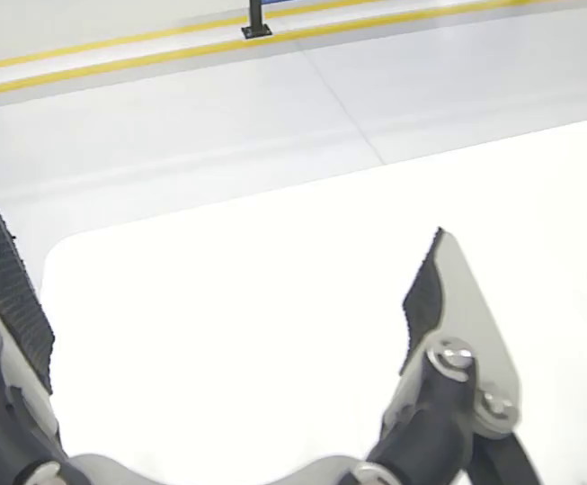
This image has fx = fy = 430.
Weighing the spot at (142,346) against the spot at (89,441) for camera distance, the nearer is the spot at (89,441).
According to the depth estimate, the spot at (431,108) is one thousand six hundred seventy-one millimetres from the camera.
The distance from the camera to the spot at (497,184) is four hundred sixty-one millimetres.
